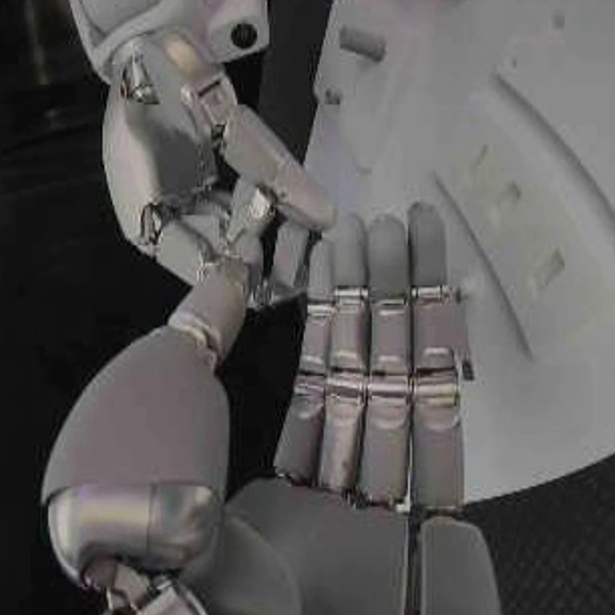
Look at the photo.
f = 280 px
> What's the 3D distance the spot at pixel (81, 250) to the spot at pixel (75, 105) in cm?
83.5 centimetres
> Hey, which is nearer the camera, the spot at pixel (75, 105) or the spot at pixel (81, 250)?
the spot at pixel (81, 250)
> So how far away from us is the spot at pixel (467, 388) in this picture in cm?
16.5 centimetres
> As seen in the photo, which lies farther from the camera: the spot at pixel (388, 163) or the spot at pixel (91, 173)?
the spot at pixel (91, 173)
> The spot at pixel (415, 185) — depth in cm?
19.5 centimetres
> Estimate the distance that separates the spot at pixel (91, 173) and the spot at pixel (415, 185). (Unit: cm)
129.7 centimetres
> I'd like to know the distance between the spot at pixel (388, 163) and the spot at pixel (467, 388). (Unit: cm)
15.4 centimetres
